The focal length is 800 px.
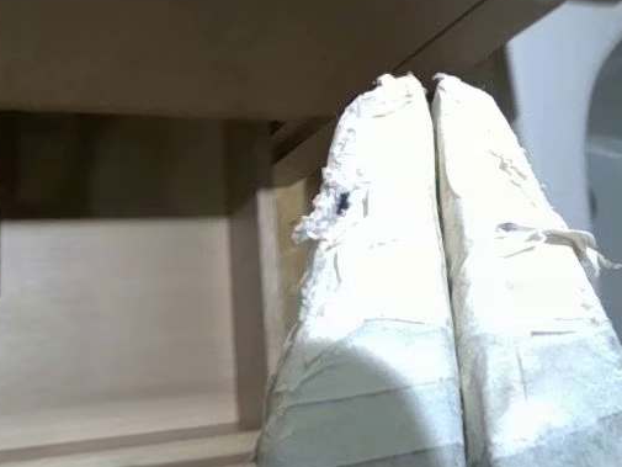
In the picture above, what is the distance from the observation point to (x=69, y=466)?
2.734 feet

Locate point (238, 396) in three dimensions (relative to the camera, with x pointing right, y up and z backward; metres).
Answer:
(-0.080, -0.179, -0.915)

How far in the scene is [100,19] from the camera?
1.432 feet

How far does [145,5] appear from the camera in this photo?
0.43 meters

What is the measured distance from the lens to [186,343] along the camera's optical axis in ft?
2.98

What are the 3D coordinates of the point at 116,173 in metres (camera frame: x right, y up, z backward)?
(-0.220, 0.070, -0.916)

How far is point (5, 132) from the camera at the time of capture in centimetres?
86.5

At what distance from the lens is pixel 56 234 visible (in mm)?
878

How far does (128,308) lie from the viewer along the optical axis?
2.923ft

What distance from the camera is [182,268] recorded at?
92.7 cm

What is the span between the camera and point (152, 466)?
864mm

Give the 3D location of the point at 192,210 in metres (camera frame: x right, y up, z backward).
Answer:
(-0.137, 0.029, -0.942)

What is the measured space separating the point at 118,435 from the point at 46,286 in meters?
0.17
